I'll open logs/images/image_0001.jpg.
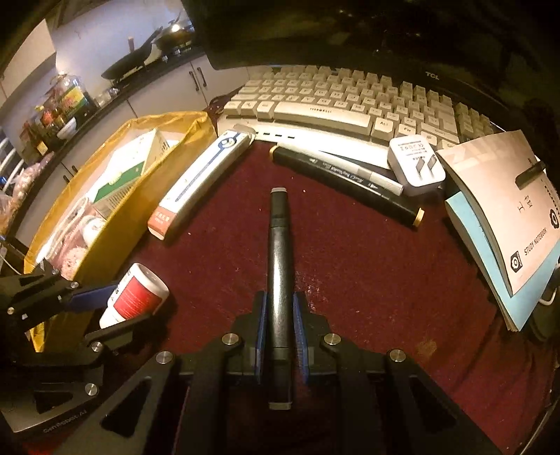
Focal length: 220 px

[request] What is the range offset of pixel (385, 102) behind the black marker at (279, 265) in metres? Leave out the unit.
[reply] 0.053
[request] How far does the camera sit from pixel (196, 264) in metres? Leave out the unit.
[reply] 0.157
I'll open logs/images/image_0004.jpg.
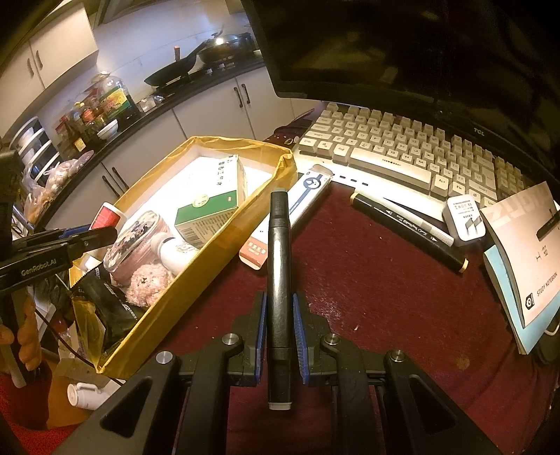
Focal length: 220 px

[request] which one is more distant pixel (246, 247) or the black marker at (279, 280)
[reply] pixel (246, 247)
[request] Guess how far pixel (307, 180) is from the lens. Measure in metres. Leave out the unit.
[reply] 0.237
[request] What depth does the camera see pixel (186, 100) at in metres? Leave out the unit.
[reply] 0.770
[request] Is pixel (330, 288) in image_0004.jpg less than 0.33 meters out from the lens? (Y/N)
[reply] Y
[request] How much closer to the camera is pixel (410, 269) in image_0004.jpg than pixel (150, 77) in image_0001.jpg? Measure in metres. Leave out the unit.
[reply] 0.462
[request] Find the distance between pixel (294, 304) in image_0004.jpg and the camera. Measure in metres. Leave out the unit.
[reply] 0.111
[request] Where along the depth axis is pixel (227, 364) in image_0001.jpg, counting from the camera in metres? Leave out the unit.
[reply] 0.068
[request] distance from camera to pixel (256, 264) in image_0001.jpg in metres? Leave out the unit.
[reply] 0.150
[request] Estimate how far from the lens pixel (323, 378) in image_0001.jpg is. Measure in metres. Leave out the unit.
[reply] 0.065
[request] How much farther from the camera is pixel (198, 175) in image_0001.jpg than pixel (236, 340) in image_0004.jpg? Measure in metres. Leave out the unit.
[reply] 0.104
